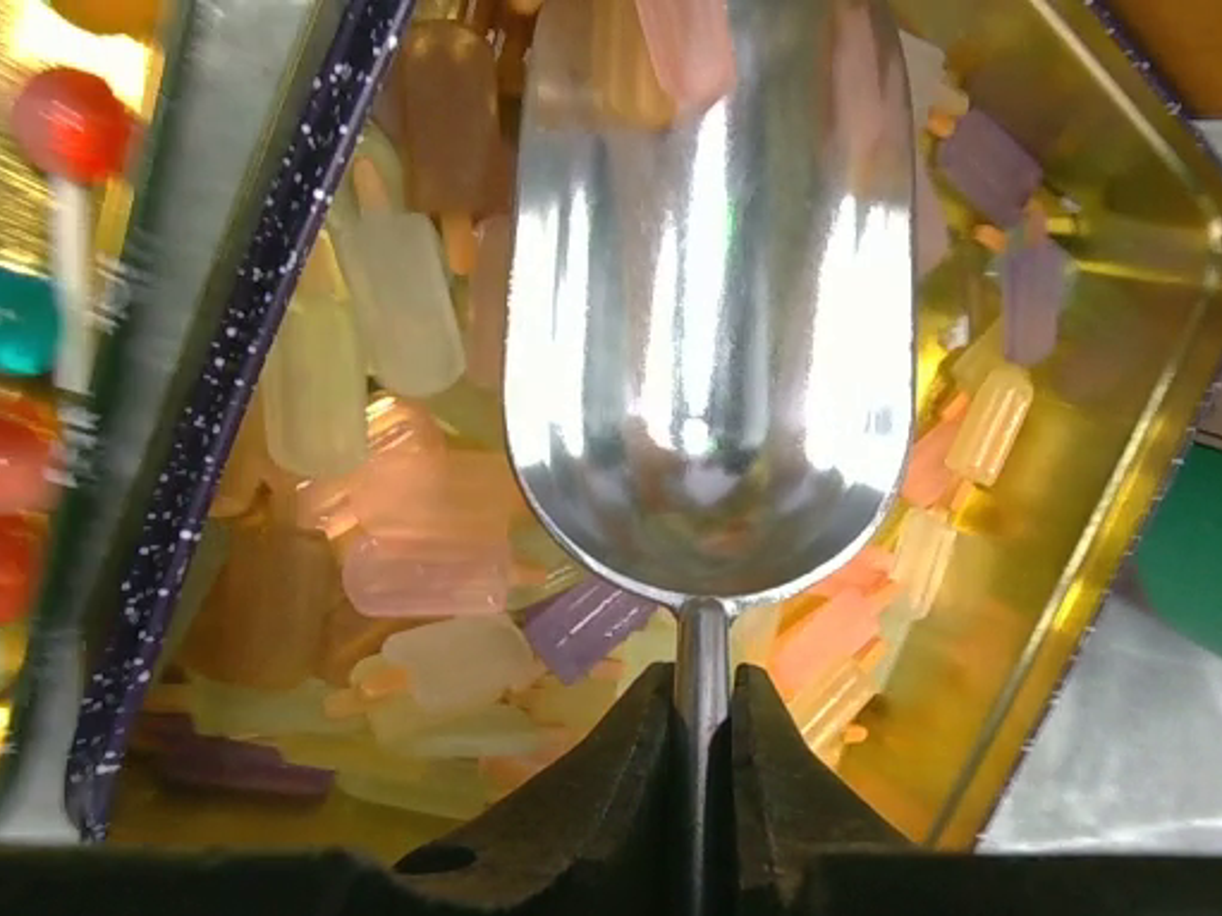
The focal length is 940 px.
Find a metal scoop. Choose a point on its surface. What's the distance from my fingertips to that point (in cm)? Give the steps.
Where the fingertips would meet: pixel (701, 685), depth ~ 14.9 cm
Metal scoop: pixel (706, 312), depth ~ 12.5 cm
Ahead = object depth - fingertip depth = 12.5 - 14.9 = -2.4 cm
Right of the fingertips ~ 0.1 cm
Down from the fingertips ~ -5.2 cm
Straight-line distance = sqrt(ahead**2 + right**2 + down**2) = sqrt((-2.4)**2 + 0.1**2 + (-5.2)**2) = 5.7 cm
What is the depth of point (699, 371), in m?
0.125
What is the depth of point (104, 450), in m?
0.125
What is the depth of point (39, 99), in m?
0.113
